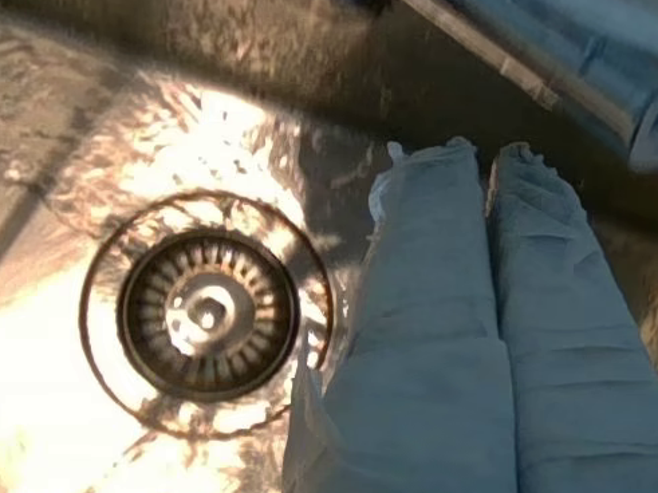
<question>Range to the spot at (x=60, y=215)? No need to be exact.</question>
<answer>In this image, the depth of the spot at (x=60, y=215) is roughly 42 centimetres.</answer>
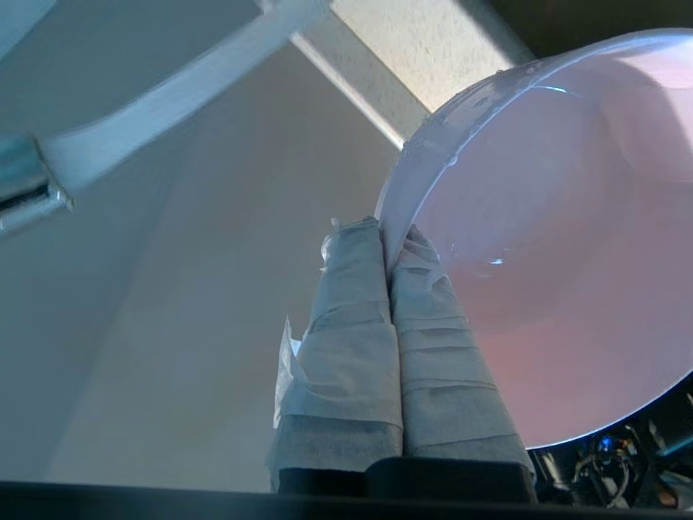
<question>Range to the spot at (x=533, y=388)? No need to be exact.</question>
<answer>In this image, the depth of the spot at (x=533, y=388) is roughly 19 centimetres.</answer>
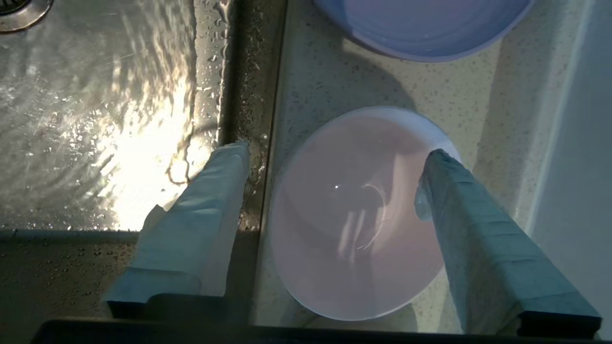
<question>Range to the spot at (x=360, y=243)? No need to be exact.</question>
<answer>In this image, the depth of the spot at (x=360, y=243) is roughly 22 centimetres.</answer>
